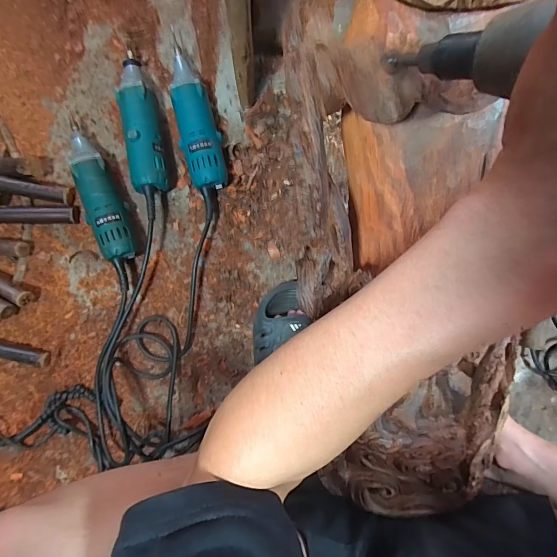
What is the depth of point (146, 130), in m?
0.48
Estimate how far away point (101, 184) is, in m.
0.48
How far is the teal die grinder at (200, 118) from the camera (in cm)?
50.6
